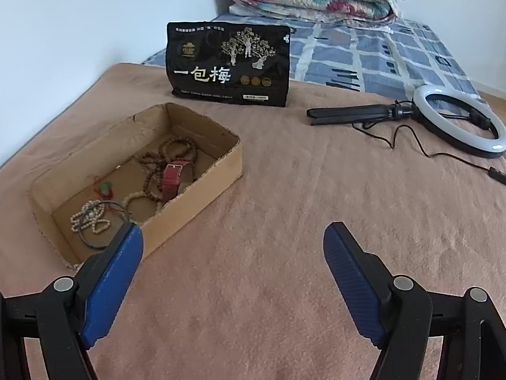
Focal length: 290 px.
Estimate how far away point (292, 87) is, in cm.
57.6
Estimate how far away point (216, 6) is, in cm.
114.2
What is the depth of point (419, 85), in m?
0.620
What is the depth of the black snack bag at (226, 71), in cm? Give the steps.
True span ≈ 15.0 cm
Endpoints: (225, 102), (229, 22)
Span in the image = √((229 − 225)² + (102 − 22)²) = 80 px
Depth = focal length × true span / span in the image = 290 × 15.0 / 80 = 54.4 cm
